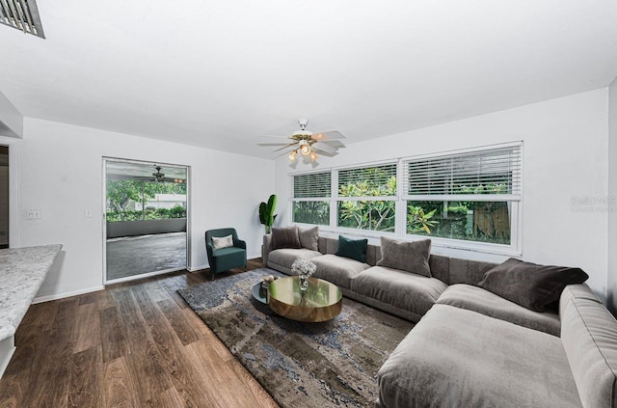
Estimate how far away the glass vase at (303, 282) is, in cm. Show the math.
Edges: (303, 273), (304, 292)
Physical size ≈ 23.2 cm
Size in pixels = √((304 - 303)² + (292 - 273)²) = 19 px
Focal length ≈ 230 px
Distance from the camera = focal length × physical size / size in pixels = 230 × 23.2 / 19 = 280.8 cm
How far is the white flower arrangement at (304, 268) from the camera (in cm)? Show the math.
Edges: (291, 268), (316, 268)
Physical size ≈ 31.1 cm
Size in pixels = 316 - 291 = 25 px
Distance from the camera = focal length × physical size / size in pixels = 230 × 31.1 / 25 = 286.1 cm
